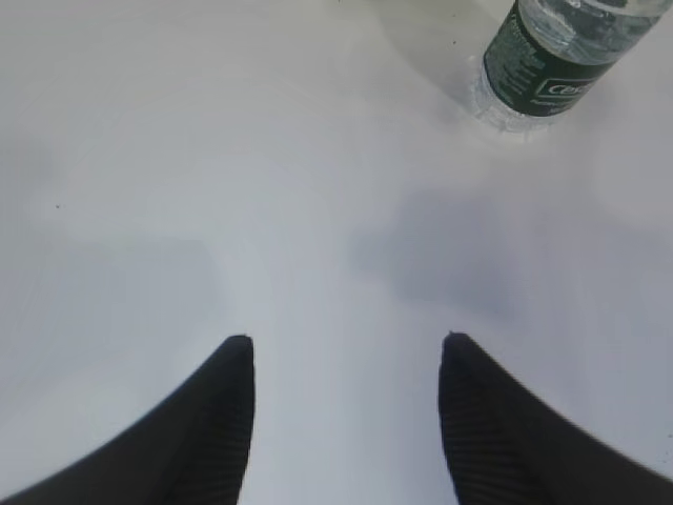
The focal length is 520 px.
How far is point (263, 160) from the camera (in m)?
0.31
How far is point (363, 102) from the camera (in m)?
0.32
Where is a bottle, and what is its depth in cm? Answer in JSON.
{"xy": [552, 46], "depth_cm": 24.3}
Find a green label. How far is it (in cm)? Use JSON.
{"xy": [538, 83], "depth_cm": 26.7}
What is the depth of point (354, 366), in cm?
28.5
